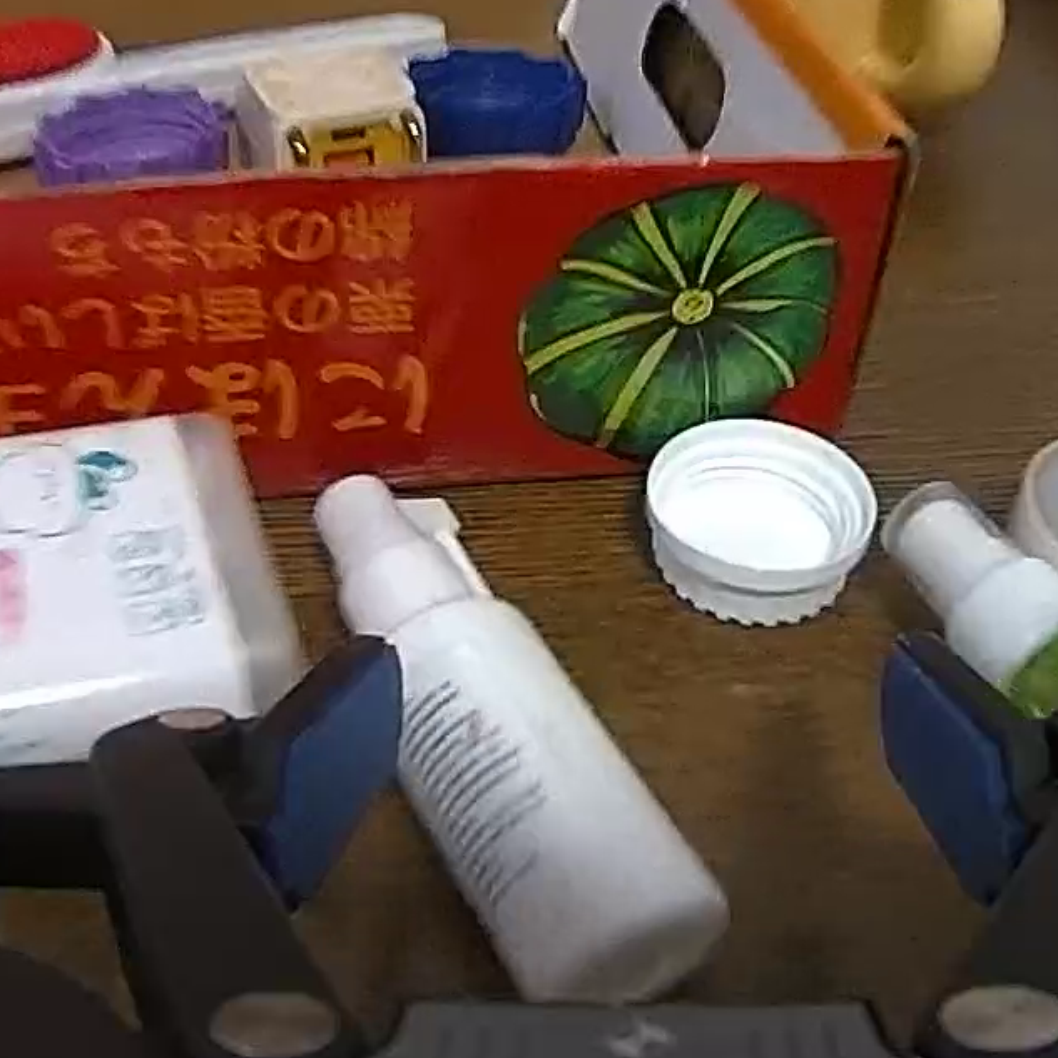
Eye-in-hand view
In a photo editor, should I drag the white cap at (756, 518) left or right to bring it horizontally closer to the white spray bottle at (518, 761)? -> left
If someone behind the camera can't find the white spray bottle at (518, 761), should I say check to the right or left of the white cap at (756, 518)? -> left
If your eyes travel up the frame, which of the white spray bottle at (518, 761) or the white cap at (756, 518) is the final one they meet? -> the white cap
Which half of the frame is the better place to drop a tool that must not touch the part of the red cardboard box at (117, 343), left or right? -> right
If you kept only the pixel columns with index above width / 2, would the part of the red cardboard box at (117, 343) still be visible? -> no
